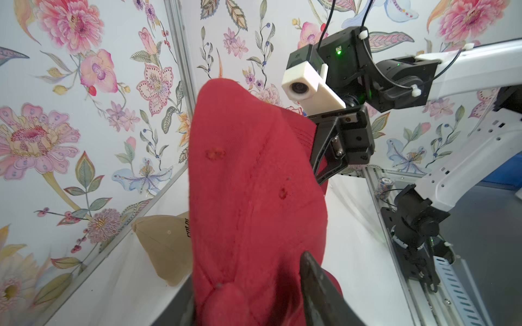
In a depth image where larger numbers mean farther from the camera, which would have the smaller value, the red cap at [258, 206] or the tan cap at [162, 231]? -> the red cap
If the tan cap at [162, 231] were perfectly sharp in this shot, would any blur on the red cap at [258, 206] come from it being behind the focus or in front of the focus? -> in front of the focus
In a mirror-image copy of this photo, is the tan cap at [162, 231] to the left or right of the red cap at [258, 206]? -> right
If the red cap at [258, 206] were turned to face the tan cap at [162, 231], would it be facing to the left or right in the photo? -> left
